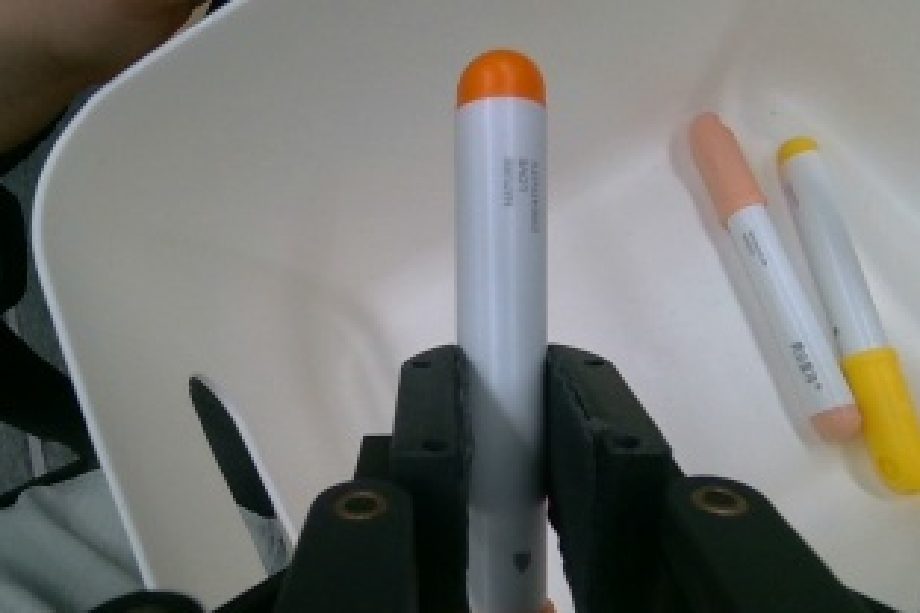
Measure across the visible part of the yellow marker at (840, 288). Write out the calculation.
Physical size ≈ 13.7 cm
Opposite edges: (787, 141), (915, 493)
Size in pixels = √((915 - 787)² + (493 - 141)²) = 375 px
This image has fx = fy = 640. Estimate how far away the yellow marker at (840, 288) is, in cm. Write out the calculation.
Distance = focal length × physical size / size in pixels = 640 × 13.7 / 375 = 23.4 cm
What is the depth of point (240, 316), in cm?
19.7
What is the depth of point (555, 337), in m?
0.251
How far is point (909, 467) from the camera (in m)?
0.212
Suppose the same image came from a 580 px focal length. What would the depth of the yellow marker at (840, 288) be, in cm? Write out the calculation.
Distance = focal length × physical size / size in pixels = 580 × 13.7 / 375 = 21.2 cm
